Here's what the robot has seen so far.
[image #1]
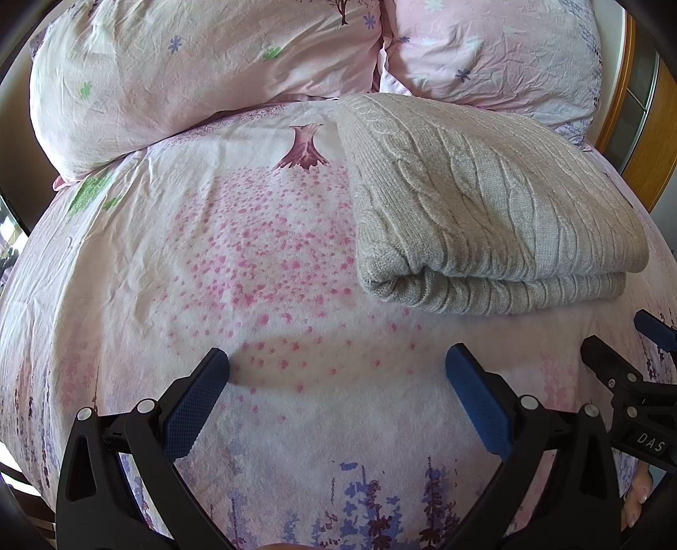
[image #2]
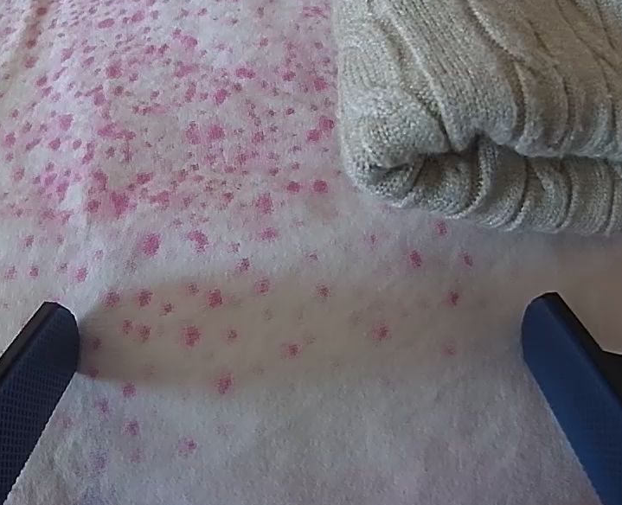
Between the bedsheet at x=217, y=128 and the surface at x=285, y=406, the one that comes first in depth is the surface at x=285, y=406.
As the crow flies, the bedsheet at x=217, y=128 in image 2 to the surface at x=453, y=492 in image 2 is four inches.
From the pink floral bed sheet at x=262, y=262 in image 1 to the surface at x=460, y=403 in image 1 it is five inches.
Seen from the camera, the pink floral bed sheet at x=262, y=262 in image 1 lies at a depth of six inches.
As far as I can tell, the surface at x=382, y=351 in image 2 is four inches from the camera.
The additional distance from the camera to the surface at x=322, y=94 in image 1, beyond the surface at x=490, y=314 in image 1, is six inches.
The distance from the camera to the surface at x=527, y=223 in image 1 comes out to four inches.
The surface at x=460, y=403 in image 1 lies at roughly four inches from the camera.
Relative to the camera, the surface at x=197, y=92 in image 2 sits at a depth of six inches.
